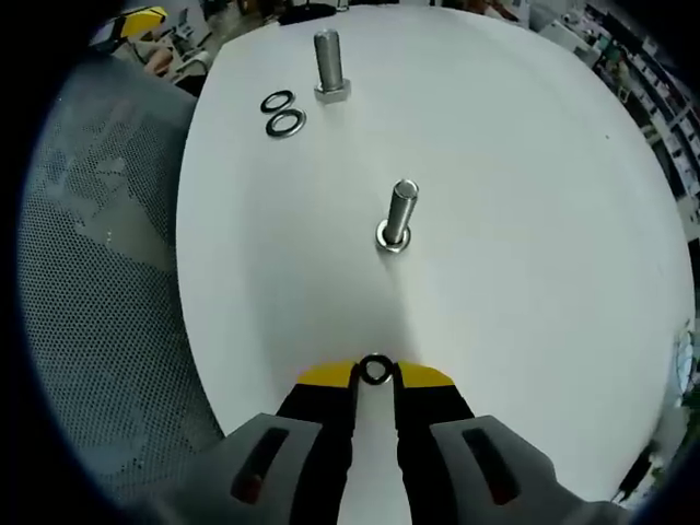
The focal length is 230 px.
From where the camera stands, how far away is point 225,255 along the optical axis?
14.0 cm

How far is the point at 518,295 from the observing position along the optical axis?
0.133m

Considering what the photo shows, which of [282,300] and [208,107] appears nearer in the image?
[282,300]

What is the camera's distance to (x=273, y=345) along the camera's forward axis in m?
0.127

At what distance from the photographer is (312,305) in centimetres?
13.3

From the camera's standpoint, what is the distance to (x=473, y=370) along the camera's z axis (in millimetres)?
123

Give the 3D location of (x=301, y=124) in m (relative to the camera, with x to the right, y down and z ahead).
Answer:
(-0.054, -0.116, 0.164)

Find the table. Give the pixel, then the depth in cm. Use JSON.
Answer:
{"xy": [525, 219], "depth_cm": 14.6}

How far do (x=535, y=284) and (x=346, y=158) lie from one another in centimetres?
16.6

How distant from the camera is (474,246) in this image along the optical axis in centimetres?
14.1

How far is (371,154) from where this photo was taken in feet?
0.513

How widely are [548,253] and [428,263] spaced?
0.105 m

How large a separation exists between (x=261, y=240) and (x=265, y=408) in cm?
11.2

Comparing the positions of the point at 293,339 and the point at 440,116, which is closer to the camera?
the point at 293,339

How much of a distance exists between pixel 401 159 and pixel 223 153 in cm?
15.4

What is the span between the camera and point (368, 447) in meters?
0.112

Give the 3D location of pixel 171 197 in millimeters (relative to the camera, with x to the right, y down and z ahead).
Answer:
(-194, -65, 163)

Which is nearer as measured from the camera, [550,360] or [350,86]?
[550,360]

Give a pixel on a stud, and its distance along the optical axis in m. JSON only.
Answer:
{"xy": [398, 217], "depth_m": 0.099}
